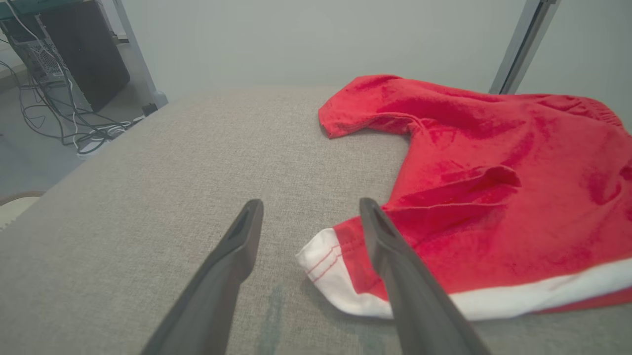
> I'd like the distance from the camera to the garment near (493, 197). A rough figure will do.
161 millimeters
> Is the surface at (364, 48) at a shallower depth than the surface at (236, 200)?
no
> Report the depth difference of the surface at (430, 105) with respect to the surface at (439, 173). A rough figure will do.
53 millimeters
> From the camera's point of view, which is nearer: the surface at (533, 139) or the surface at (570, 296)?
the surface at (570, 296)
